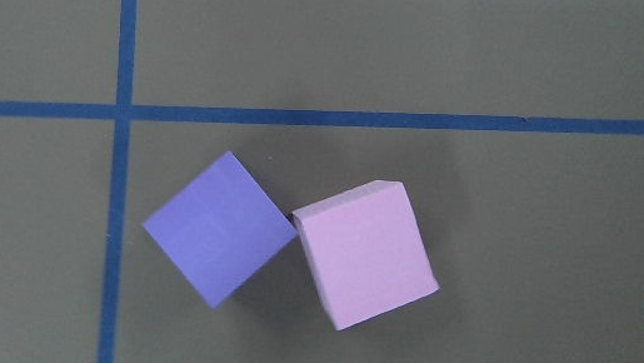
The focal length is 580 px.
Question: Which way should the wrist shift in the image, left or right, to go from hovering above the purple block at column 221, row 228 to hovering above the pink block at column 360, row 234?
Answer: right

Question: In the picture, if the purple block at column 221, row 228 slid a little to the left, would the sideways gap between the purple block at column 221, row 228 and the pink block at column 360, row 234 widen?
Answer: yes

